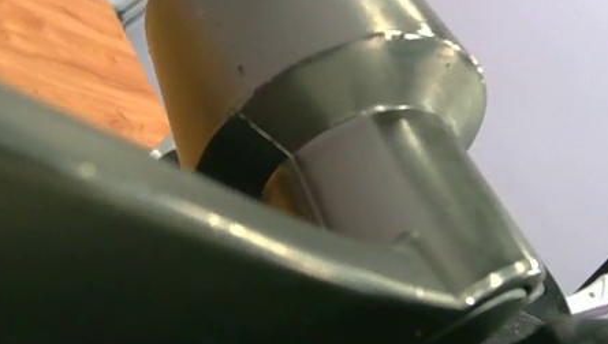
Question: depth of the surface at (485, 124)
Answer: 872 millimetres

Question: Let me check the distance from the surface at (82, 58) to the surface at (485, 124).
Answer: 582 millimetres

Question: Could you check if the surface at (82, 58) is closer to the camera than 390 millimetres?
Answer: no

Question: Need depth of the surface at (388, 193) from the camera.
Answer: 61 millimetres

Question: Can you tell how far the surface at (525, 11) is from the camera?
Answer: 863 millimetres

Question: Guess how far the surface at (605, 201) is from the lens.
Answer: 816 millimetres

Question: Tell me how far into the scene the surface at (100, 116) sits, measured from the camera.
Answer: 746 millimetres

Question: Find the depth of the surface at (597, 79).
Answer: 827 millimetres

